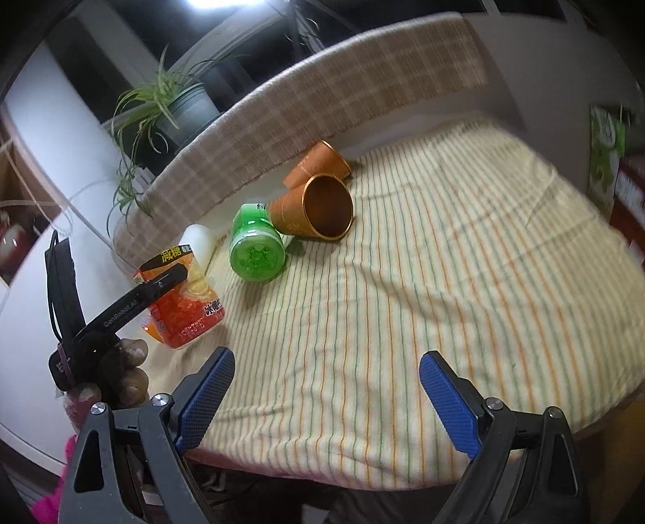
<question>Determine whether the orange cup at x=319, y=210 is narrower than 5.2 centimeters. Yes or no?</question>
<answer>No</answer>
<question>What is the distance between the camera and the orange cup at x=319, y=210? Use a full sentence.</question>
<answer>The distance from the camera to the orange cup at x=319, y=210 comes out to 29.0 centimeters.</answer>
